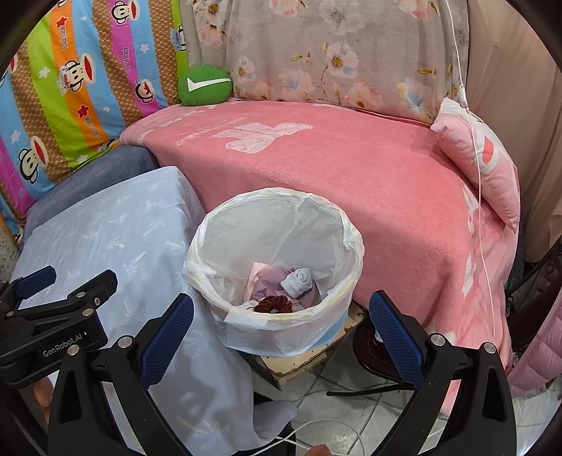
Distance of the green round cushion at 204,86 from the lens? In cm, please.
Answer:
Its depth is about 102.5 cm.
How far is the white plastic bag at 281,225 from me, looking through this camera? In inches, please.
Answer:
Around 16.8 in.
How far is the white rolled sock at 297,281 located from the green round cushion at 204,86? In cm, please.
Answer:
I'd say 126.1 cm.
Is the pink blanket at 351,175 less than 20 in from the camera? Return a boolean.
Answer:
true
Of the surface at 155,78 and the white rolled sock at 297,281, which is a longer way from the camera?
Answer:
The surface at 155,78 is further.
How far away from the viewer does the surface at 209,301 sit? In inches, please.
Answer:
Somewhere near 9.3 in.
